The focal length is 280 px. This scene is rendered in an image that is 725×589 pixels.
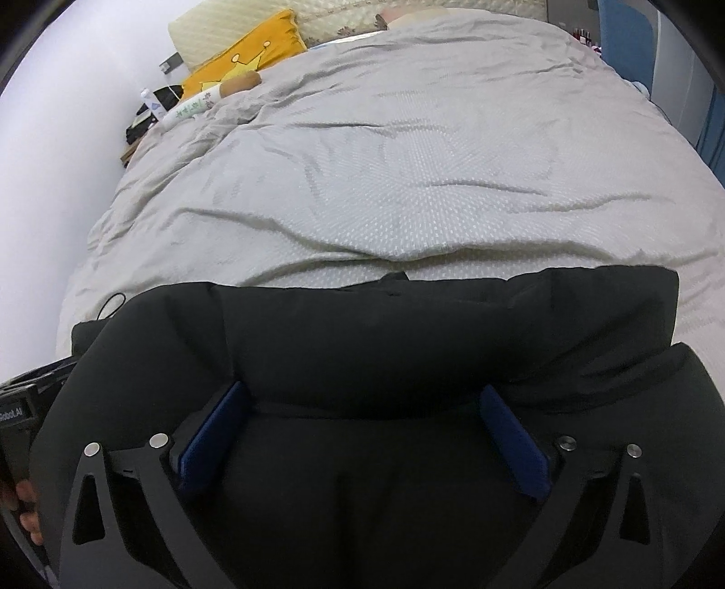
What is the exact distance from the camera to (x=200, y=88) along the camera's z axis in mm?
794

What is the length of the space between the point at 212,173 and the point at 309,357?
1.494 feet

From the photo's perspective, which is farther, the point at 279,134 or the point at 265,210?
the point at 279,134

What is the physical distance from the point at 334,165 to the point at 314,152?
0.052 metres

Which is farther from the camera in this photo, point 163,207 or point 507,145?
point 163,207

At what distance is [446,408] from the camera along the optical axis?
120 mm

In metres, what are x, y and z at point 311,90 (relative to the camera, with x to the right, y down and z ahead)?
(-0.101, -0.464, 0.472)

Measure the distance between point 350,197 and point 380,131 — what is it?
140mm

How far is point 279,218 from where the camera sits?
0.944ft

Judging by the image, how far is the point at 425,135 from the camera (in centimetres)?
30.7

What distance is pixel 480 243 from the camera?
0.693ft

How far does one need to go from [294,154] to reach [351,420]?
0.365 m

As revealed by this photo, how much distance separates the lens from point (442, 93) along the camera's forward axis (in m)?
0.355

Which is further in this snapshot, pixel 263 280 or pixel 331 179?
pixel 331 179

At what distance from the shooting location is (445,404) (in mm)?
119

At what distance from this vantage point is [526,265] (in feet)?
0.652

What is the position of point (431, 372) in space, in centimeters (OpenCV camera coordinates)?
(3.1, 2.9, 11.1)
